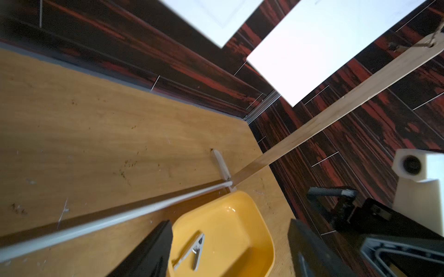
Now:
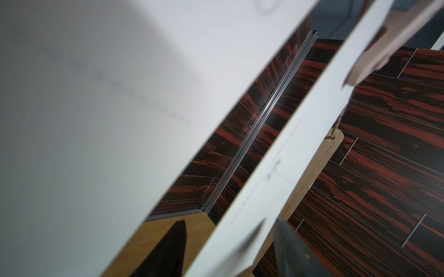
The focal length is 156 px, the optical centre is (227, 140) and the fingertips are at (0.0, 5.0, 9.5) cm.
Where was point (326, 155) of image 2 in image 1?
[407, 67]
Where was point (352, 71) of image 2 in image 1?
out of view
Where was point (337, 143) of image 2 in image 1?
[431, 54]
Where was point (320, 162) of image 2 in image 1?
[396, 73]
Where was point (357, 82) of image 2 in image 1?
out of view
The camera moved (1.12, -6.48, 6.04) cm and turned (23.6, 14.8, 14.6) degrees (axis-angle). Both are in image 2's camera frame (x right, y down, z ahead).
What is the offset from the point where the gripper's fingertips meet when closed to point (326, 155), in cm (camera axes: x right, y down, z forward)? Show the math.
In image 1: (407, 67)
Lens distortion: small, but non-square pixels can throw off triangulation
Estimated depth ~ 24.6 cm
Right of the camera = (x - centre x) * depth / focal length = (326 - 227) * 24.6 / 156 = 15.6 cm
Down from the camera = (y - centre y) * depth / focal length = (155 - 140) * 24.6 / 156 = 2.4 cm
Offset = (right, down, depth) - fingertips = (15.6, 2.4, 24.6) - (0.0, 5.0, 9.5) = (15.6, -2.6, 15.1) cm
Between the fingers? no
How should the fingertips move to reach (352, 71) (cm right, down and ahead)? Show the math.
In image 1: out of view, so can't triangulate
Estimated depth ~ 7.7 cm
Right of the camera ~ 6.2 cm
Down from the camera ~ -3.2 cm
Offset = (right, down, depth) - fingertips = (6.2, -3.2, 7.7) - (0.0, 5.0, 9.5) = (6.2, -8.2, -1.8) cm
Between the fingers? no
